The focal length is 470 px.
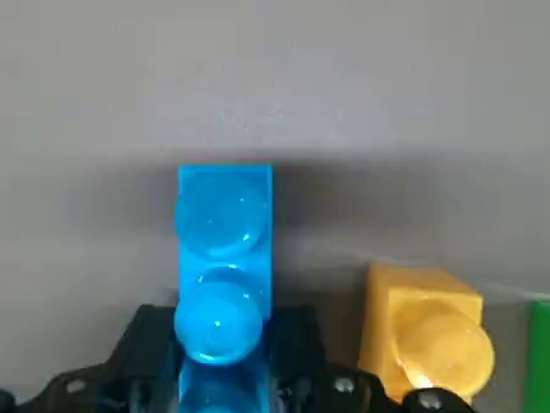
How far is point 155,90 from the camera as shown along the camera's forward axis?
0.187 meters

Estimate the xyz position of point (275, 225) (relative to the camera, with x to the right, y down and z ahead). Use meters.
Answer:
(0.000, 0.008, 0.192)

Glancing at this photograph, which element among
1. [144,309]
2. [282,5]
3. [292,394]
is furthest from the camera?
[282,5]

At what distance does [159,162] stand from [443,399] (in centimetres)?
13.5

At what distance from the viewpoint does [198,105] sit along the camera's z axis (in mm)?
188

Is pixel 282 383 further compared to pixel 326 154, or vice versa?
pixel 326 154

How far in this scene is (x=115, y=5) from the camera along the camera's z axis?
7.25 inches

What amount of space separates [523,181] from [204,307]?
138 mm

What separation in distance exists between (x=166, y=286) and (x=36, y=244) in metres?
0.058

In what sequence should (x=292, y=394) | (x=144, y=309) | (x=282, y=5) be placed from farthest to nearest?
(x=282, y=5), (x=144, y=309), (x=292, y=394)

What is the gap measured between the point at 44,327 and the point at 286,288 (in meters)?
0.104

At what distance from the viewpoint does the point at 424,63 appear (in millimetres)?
185

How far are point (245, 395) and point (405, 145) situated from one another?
0.113 meters

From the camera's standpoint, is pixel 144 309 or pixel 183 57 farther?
pixel 183 57

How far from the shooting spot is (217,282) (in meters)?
0.136

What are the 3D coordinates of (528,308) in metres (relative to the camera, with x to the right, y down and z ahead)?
(0.102, 0.041, 0.194)

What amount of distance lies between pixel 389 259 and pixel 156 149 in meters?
0.105

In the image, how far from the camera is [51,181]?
0.191 m

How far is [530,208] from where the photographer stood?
19.0cm

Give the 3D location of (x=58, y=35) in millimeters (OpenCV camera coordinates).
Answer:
(-89, -71, 186)

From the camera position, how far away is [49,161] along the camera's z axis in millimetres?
191

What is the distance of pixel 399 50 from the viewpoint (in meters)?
0.185
